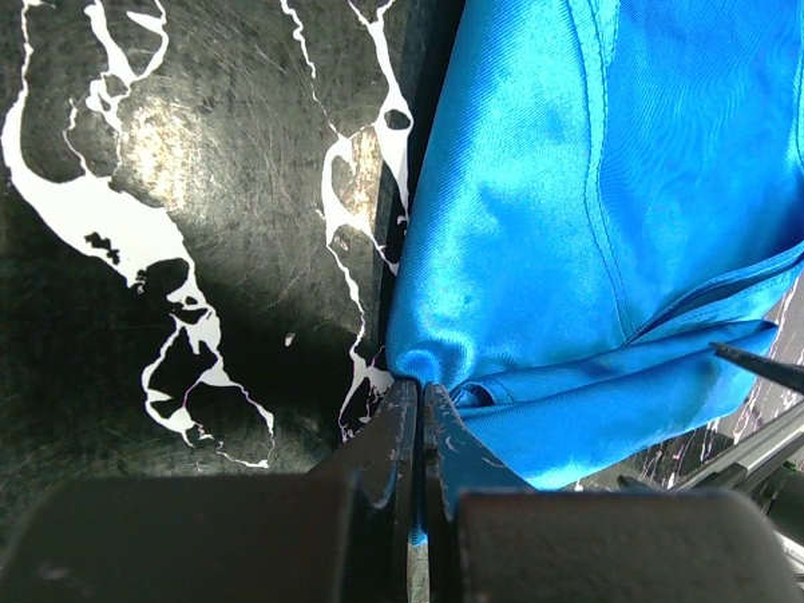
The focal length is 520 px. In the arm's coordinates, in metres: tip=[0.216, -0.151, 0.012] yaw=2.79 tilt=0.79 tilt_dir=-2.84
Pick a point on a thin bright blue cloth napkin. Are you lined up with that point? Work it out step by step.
Thin bright blue cloth napkin: at (589, 241)
Where the gripper would land if lowered straight down: (423, 393)
Error right in the picture ≈ 0.076 m
Error up in the picture ≈ 0.032 m
Picture right, in the arm's axes = (cos(yaw), sin(yaw)) = (cos(2.79), sin(2.79)) = (-0.939, 0.344)
Picture up, in the arm's axes = (-sin(yaw), cos(yaw)) = (-0.344, -0.939)
Move = error right · picture right + error up · picture up = 0.076 · (-0.939, 0.344) + 0.032 · (-0.344, -0.939) = (-0.082, -0.004) m
Goal = tip + move = (0.216, -0.151) + (-0.082, -0.004) = (0.134, -0.155) m
Distance to move = √((-0.082)² + (-0.004)²) = 0.082 m
Lined up (within 0.02 m)? 0.082 ≥ 0.02, so no
